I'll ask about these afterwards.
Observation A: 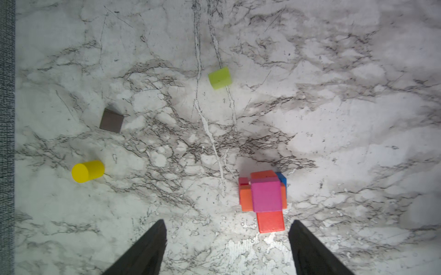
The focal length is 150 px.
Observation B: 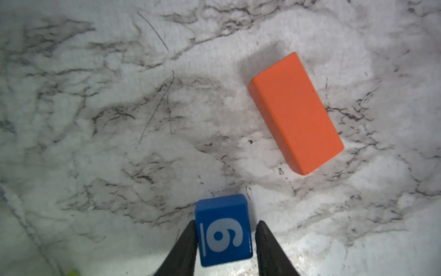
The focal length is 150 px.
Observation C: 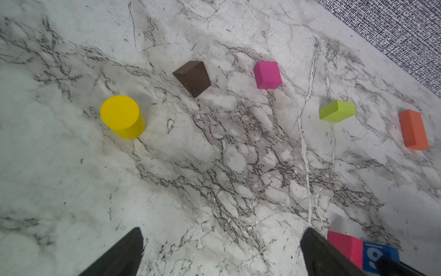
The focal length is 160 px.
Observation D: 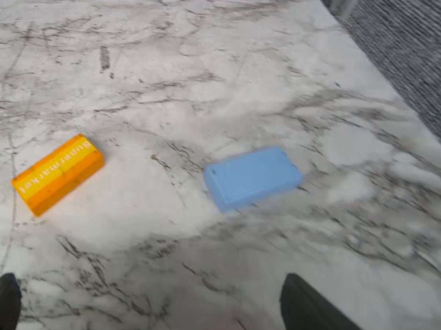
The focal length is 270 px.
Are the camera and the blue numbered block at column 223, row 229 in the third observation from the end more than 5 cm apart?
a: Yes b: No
a
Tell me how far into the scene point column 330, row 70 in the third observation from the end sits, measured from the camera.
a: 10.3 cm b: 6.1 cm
a
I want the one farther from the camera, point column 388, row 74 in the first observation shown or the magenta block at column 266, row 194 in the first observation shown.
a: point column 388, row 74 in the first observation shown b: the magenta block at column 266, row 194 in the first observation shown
a
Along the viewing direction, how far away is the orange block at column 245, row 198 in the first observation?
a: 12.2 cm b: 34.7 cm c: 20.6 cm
c
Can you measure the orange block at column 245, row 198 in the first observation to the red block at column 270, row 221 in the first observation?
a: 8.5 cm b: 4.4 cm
b
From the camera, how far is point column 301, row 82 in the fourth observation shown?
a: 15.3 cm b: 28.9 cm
b
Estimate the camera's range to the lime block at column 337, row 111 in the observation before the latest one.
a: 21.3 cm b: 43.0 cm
a
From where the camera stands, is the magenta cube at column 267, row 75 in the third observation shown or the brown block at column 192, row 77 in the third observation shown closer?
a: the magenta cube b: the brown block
b
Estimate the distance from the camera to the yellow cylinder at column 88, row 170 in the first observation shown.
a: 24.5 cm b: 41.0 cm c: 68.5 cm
a
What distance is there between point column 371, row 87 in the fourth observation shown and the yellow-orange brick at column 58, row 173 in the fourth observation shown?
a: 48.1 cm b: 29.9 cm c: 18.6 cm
b
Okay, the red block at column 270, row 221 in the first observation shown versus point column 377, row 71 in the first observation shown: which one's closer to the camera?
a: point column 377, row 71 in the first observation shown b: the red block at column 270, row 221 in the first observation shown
b
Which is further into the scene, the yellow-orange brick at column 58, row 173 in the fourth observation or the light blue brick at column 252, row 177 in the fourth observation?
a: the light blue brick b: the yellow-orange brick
a
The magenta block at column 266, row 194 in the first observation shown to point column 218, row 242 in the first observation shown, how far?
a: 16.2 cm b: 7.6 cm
a
